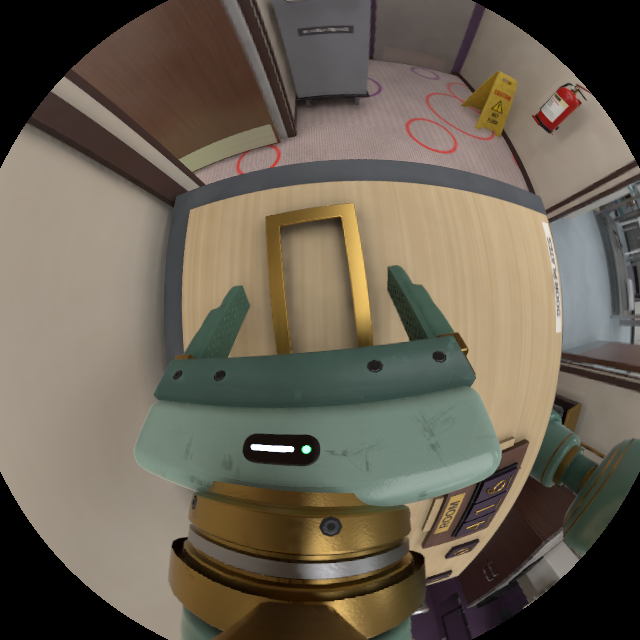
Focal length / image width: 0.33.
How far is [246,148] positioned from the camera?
1.05m

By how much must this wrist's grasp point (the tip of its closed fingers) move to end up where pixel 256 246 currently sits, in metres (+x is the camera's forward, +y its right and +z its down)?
(0.038, -0.056, -0.046)

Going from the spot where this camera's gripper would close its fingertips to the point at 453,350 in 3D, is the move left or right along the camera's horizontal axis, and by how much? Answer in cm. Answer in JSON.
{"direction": "right", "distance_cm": 4.6}

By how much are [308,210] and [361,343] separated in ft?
0.40

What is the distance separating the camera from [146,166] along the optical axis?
0.15 meters

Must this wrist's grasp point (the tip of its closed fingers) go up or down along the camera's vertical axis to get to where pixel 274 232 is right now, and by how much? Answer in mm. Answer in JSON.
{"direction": "up", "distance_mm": 52}

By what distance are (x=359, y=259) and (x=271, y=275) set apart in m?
0.07

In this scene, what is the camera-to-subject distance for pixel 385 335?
0.584ft

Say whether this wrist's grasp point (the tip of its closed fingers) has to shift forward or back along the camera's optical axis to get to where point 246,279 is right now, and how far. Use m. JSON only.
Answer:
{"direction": "forward", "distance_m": 0.039}

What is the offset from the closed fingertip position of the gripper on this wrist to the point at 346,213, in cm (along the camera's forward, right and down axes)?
(1.6, 2.7, -6.7)

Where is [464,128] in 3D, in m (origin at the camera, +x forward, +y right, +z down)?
(0.923, 1.163, -1.541)

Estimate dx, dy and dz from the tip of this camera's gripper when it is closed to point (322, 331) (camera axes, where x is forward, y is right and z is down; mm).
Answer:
(33, 6, 34)

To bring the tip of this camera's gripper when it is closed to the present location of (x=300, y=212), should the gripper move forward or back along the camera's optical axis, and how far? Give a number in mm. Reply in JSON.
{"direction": "forward", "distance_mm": 20}

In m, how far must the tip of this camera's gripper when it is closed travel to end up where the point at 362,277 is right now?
0.04

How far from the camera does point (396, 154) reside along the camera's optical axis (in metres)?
1.00

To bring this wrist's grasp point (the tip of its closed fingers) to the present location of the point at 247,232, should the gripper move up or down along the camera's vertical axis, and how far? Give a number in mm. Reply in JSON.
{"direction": "up", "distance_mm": 62}

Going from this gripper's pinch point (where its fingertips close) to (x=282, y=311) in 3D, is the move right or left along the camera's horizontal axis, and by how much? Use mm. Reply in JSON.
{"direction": "left", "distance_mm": 27}

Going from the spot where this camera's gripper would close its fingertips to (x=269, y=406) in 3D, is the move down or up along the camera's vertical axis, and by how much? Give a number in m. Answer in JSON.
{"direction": "down", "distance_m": 0.049}

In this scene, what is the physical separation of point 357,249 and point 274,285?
0.07 metres

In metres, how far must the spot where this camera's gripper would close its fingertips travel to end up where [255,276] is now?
0.07
